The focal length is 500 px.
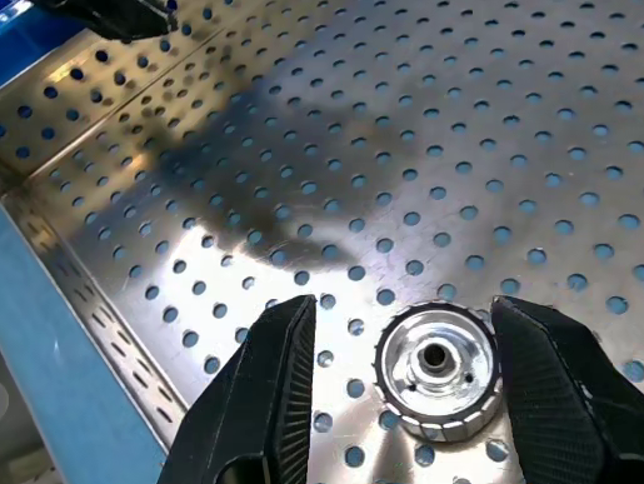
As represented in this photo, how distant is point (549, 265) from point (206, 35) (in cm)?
21.7

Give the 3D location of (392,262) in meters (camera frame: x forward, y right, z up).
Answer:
(0.174, 0.025, -0.007)

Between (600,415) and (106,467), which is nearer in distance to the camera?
(600,415)

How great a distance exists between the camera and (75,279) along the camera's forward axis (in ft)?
0.617

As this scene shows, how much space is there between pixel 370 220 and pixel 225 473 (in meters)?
0.135

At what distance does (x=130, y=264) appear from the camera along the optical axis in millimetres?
209

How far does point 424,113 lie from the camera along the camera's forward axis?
0.678ft

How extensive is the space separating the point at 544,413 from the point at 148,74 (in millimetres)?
258

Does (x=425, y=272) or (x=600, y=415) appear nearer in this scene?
(x=600, y=415)

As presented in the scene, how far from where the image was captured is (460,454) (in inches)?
5.34

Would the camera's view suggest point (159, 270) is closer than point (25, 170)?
Yes

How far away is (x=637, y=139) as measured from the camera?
0.172 metres

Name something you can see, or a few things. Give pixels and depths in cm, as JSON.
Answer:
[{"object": "roller", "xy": [437, 368], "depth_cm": 12.6}]

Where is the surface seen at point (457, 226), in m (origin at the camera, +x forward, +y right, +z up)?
(0.174, 0.049, 0.005)

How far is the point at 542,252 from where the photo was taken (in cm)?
16.1

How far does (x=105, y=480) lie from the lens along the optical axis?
147 mm

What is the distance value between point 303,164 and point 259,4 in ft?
0.410

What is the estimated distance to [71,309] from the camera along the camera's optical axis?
15.0cm
